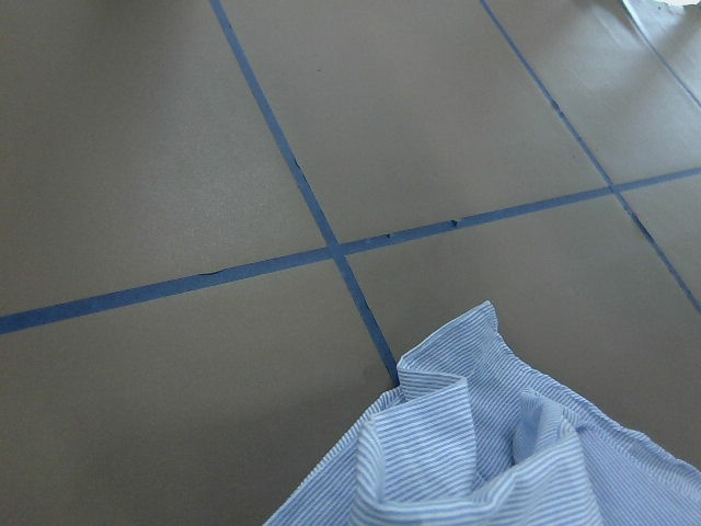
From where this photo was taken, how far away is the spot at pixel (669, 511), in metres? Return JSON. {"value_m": 0.352}
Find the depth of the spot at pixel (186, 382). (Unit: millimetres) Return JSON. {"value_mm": 292}
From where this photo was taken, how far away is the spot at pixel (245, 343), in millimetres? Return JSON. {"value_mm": 318}
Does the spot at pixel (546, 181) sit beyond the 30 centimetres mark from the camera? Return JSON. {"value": true}
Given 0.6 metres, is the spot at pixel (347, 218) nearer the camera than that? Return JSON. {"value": true}
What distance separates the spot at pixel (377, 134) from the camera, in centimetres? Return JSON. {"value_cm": 46.8}
